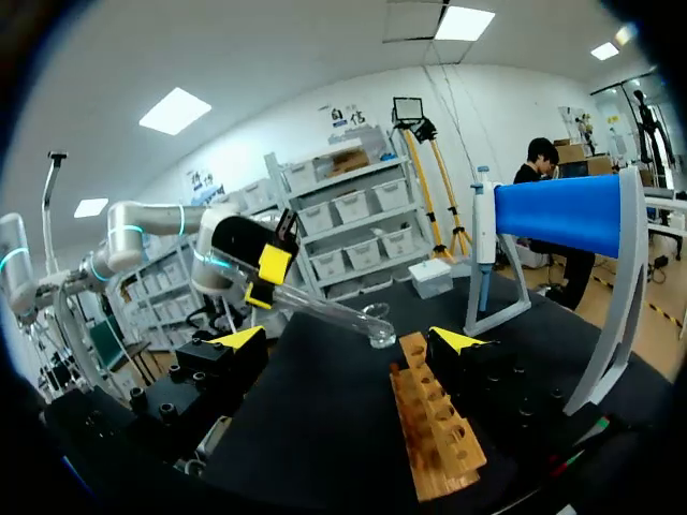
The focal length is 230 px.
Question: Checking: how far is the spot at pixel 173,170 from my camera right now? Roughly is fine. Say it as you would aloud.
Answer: Two hundred forty centimetres.

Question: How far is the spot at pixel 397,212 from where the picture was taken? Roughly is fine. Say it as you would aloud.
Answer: One hundred eighty-seven centimetres.

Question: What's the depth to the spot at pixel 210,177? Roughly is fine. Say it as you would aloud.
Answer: Two hundred forty centimetres.

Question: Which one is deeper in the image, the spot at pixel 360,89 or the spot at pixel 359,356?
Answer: The spot at pixel 360,89.

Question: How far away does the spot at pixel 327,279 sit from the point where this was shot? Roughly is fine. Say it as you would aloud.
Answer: Two hundred one centimetres.

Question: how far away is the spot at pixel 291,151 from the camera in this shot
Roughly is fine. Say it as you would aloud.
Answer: Two hundred thirty-one centimetres.

